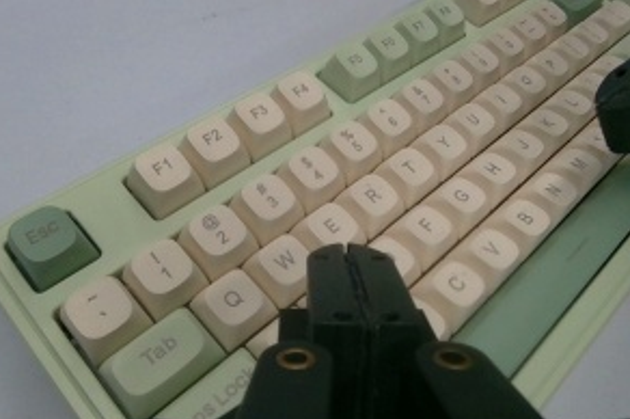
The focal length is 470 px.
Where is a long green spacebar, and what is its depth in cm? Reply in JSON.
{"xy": [505, 329], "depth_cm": 13.2}
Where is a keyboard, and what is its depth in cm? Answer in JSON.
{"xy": [417, 147], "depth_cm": 16.6}
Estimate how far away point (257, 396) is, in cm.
6.4
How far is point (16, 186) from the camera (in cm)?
18.0
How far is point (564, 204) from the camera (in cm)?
15.8
